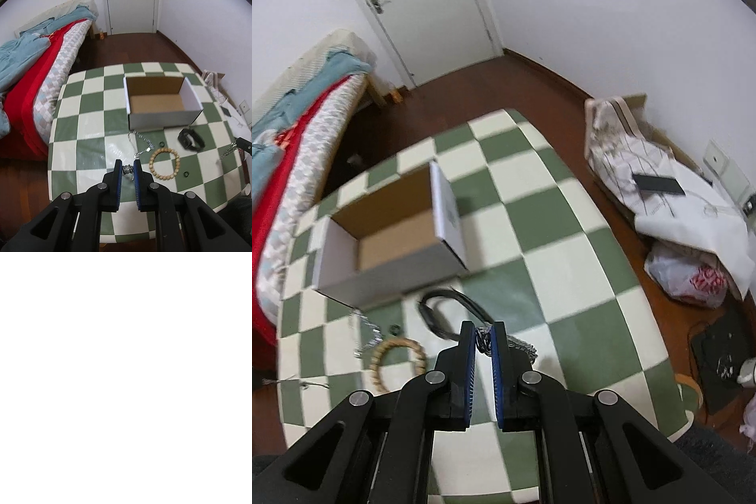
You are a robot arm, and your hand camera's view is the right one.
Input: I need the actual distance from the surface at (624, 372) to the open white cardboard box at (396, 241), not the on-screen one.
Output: 0.323 meters
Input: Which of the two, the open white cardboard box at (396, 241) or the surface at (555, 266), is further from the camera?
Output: the open white cardboard box at (396, 241)
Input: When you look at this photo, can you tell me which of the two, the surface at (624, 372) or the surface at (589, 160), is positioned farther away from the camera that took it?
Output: the surface at (589, 160)
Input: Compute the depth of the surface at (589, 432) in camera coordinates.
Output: 0.062 meters
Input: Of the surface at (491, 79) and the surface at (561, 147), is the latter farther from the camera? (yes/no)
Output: no
